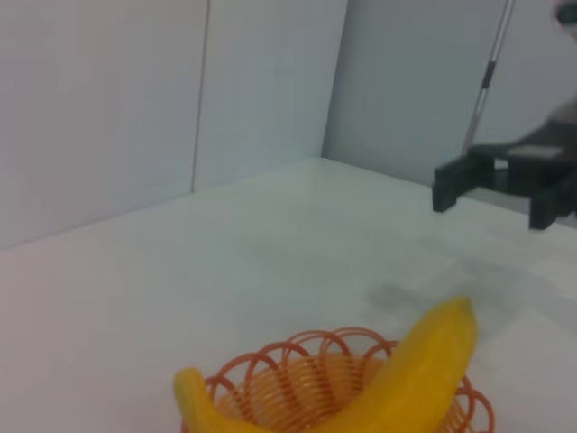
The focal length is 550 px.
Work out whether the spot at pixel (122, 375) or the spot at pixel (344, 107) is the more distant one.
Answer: The spot at pixel (344, 107).
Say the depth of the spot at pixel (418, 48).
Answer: Approx. 100.5 centimeters.
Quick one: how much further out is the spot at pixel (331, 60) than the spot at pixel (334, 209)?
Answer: Approx. 24.1 centimeters.
